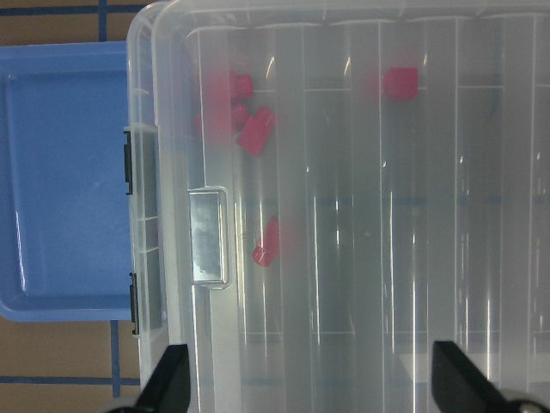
* **depth to the point at (434,381):** 0.144 m.
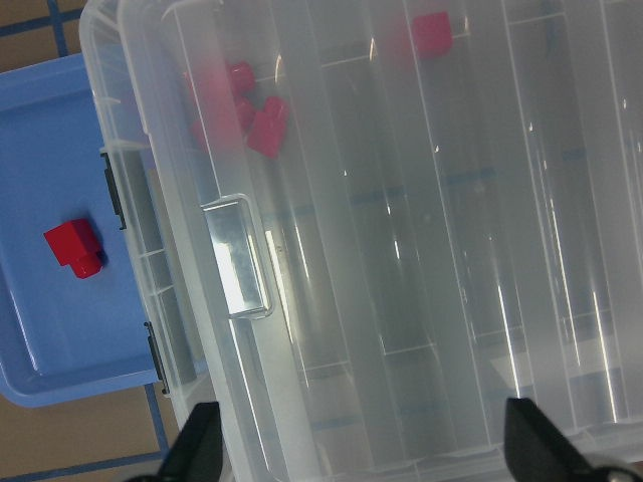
* **depth to the point at (94,247):** 0.480 m.
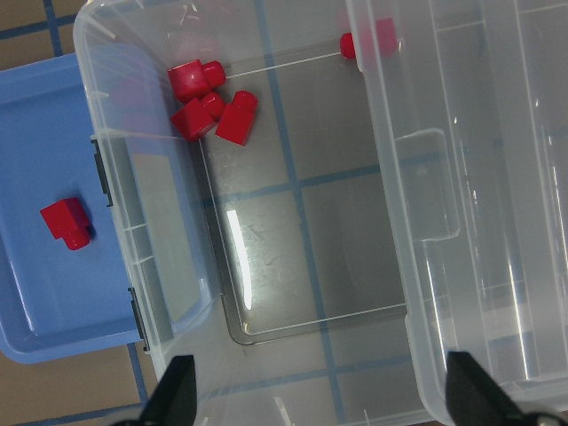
* **depth to the point at (215,84):** 0.450 m.
